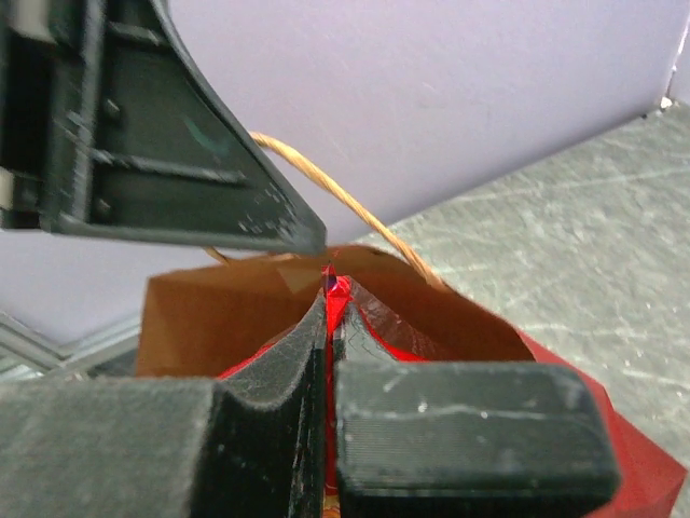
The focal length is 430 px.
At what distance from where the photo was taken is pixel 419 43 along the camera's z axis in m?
0.48

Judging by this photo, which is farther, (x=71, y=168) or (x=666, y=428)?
(x=666, y=428)

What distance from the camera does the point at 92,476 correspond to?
0.095ft

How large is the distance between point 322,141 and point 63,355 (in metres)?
0.50

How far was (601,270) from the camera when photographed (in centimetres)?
49.0

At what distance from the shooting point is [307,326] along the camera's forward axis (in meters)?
0.11

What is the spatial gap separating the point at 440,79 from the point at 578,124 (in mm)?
267

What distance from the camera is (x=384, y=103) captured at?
51.6 centimetres

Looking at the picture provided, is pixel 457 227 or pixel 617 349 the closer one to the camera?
pixel 617 349

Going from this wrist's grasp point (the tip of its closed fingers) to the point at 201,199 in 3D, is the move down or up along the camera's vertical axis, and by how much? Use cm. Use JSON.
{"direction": "up", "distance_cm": 3.6}

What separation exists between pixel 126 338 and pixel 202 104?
0.58 m

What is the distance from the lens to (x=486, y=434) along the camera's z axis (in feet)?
0.10

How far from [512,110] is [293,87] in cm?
30.9

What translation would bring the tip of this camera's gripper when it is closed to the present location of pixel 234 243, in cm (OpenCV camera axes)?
(-3.9, -2.1, 0.0)

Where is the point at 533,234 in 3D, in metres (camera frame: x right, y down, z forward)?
(0.233, -0.028, 0.548)

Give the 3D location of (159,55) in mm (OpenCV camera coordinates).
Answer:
(-61, -62, 131)

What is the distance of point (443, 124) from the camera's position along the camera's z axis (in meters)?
0.56

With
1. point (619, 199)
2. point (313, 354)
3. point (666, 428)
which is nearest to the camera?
point (313, 354)

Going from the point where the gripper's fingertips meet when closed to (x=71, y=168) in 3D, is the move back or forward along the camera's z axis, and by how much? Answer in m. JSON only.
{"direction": "back", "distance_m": 0.032}

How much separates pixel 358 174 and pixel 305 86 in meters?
0.14

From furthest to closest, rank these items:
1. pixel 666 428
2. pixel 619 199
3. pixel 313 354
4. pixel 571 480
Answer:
pixel 619 199, pixel 666 428, pixel 313 354, pixel 571 480

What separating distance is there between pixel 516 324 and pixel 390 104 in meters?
0.30

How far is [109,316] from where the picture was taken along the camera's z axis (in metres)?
0.63

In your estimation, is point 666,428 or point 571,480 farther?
point 666,428

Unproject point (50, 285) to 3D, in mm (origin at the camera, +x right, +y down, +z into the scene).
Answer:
(-404, 39, 559)

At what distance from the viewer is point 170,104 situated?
135 millimetres

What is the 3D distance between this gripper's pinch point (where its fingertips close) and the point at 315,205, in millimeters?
450
